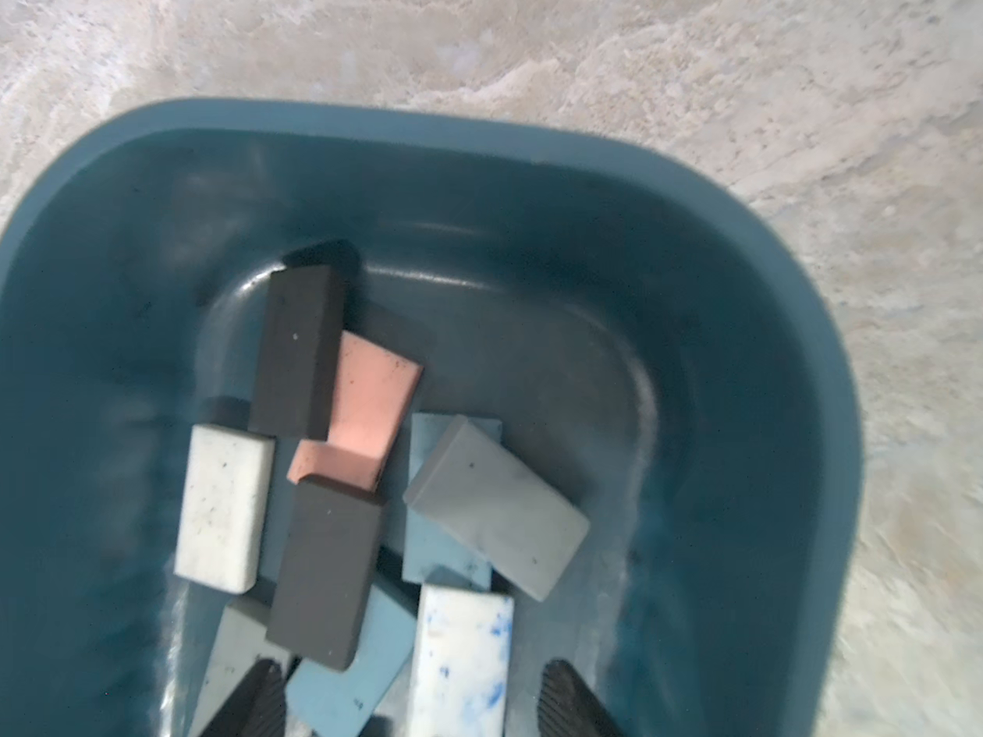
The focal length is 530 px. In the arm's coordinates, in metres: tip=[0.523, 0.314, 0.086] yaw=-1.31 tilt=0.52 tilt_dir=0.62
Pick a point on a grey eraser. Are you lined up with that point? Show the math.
Grey eraser: at (494, 526)
Where the gripper would land: (452, 599)
Error right in the image: about 0.011 m
Error up in the image: about 0.020 m
Image right, in the arm's axes = (cos(yaw), sin(yaw)) = (cos(-1.31), sin(-1.31)) = (0.258, -0.966)
Image up, in the arm's axes = (-sin(yaw), cos(yaw)) = (0.966, 0.258)
Move = error right * image right + error up * image up = 0.011 * (0.258, -0.966) + 0.020 * (0.966, 0.258) = (0.022, -0.005) m
New position = tip + move = (0.523, 0.314) + (0.022, -0.005) = (0.545, 0.309) m
Length of the move = sqrt(0.022^2 + (-0.005)^2) = 0.023 m
Lined up (within 0.02 m)? 0.023 >= 0.02, so no
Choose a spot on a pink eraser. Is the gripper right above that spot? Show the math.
Pink eraser: at (374, 402)
Where the gripper would land: (452, 599)
Error right in the image: about -0.022 m
Error up in the image: about 0.048 m
Image right, in the arm's axes = (cos(yaw), sin(yaw)) = (cos(-1.31), sin(-1.31)) = (0.258, -0.966)
Image up, in the arm's axes = (-sin(yaw), cos(yaw)) = (0.966, 0.258)
Move = error right * image right + error up * image up = -0.022 * (0.258, -0.966) + 0.048 * (0.966, 0.258) = (0.041, 0.034) m
New position = tip + move = (0.523, 0.314) + (0.041, 0.034) = (0.564, 0.348) m
Length of the move = sqrt(0.041^2 + 0.034^2) = 0.053 m
Lined up (within 0.02 m)? 0.053 >= 0.02, so no
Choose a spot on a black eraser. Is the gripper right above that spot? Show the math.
Black eraser: at (303, 353)
Where the gripper would land: (452, 599)
Error right in the image: about -0.041 m
Error up in the image: about 0.061 m
Image right, in the arm's axes = (cos(yaw), sin(yaw)) = (cos(-1.31), sin(-1.31)) = (0.258, -0.966)
Image up, in the arm's axes = (-sin(yaw), cos(yaw)) = (0.966, 0.258)
Move = error right * image right + error up * image up = -0.041 * (0.258, -0.966) + 0.061 * (0.966, 0.258) = (0.048, 0.055) m
New position = tip + move = (0.523, 0.314) + (0.048, 0.055) = (0.571, 0.369) m
Length of the move = sqrt(0.048^2 + 0.055^2) = 0.073 m
Lined up (within 0.02 m)? 0.073 >= 0.02, so no
